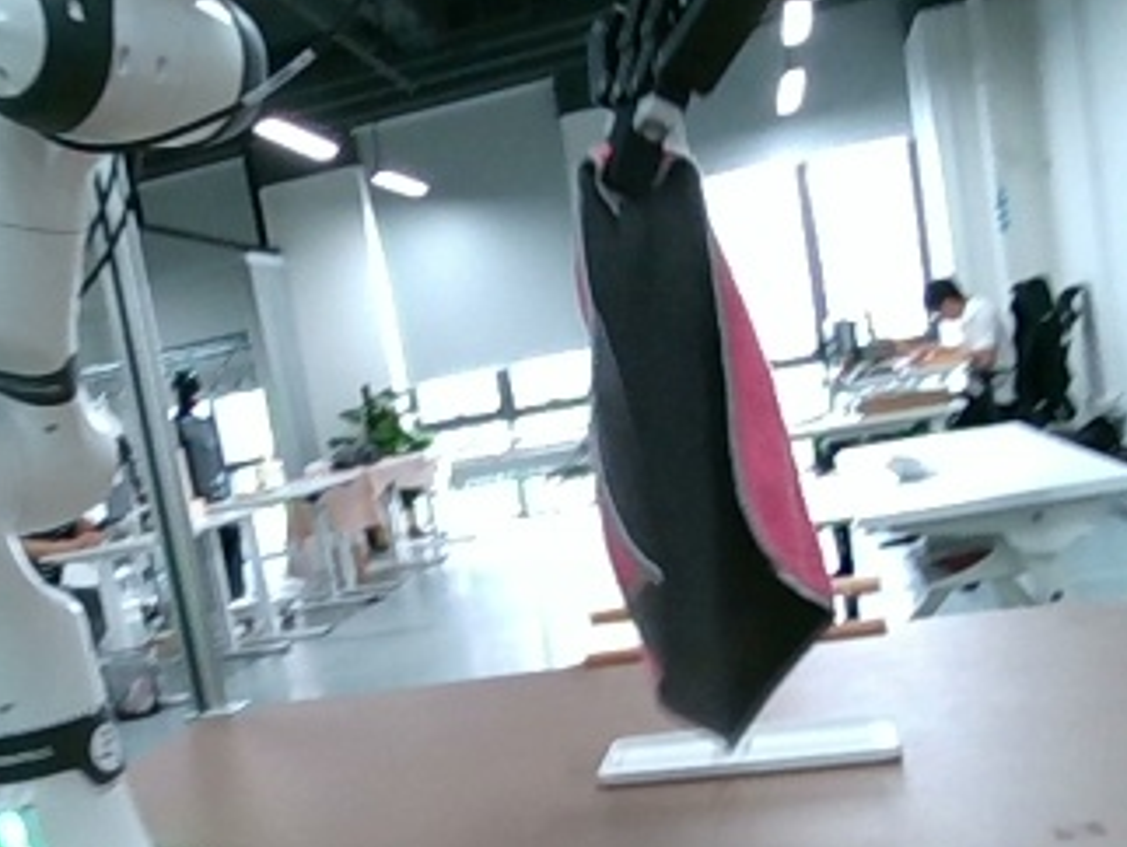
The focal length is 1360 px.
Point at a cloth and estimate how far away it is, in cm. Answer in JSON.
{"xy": [715, 544], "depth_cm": 68.1}
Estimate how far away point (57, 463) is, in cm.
97.6
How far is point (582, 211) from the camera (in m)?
0.67
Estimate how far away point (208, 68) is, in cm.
76.1
